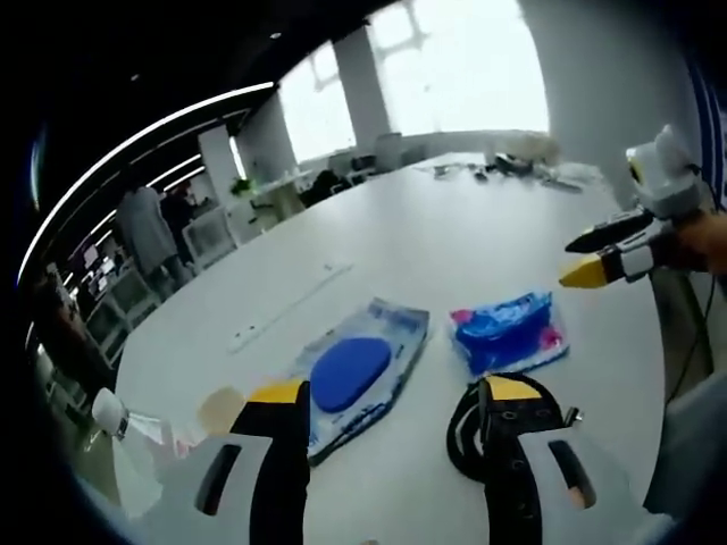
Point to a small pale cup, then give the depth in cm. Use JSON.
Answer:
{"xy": [219, 407], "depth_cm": 15.9}

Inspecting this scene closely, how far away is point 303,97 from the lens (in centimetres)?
285.2

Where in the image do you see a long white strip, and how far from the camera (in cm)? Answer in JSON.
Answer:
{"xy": [289, 304], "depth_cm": 41.4}

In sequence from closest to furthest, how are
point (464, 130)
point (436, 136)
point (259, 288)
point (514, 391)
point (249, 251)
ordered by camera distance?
point (514, 391)
point (259, 288)
point (249, 251)
point (464, 130)
point (436, 136)

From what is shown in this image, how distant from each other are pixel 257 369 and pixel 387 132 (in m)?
2.879

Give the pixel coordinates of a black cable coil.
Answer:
(477, 426)

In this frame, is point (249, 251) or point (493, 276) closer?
point (493, 276)

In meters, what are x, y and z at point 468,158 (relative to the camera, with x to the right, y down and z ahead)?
(0.525, -0.791, 1.364)

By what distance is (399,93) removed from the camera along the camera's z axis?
2074mm

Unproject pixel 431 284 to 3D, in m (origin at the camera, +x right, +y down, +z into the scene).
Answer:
(0.068, 0.007, 0.377)

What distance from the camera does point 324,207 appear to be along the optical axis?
95.8 cm

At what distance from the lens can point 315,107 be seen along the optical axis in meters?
2.866

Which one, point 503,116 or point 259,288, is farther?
point 503,116

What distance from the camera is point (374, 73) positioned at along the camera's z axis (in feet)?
6.674

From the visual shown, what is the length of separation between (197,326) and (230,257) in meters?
0.407

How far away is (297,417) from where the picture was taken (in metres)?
0.078

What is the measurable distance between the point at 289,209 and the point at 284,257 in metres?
2.925

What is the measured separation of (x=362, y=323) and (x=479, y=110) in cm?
232.8

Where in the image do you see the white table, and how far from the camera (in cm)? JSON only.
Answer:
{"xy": [454, 250], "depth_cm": 44.6}

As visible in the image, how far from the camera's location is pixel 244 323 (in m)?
0.395

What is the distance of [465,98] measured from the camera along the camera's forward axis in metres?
1.720
